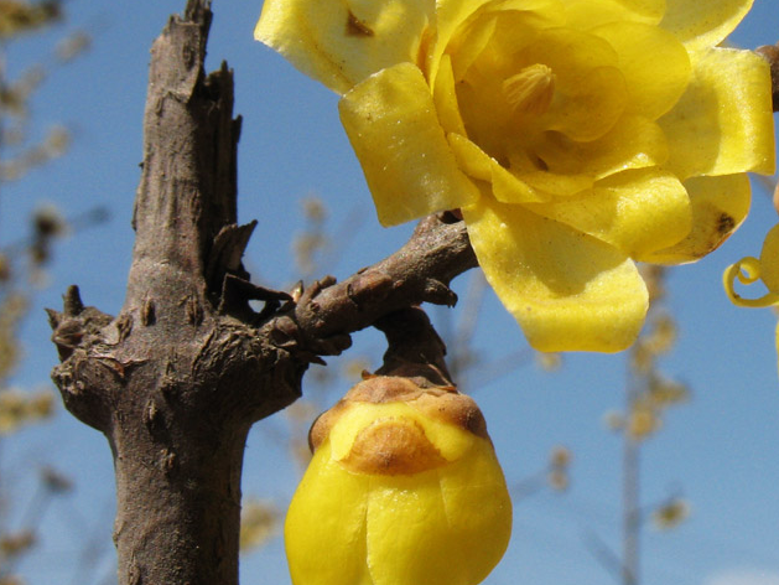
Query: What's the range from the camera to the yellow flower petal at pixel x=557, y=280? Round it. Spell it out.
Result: Seven centimetres
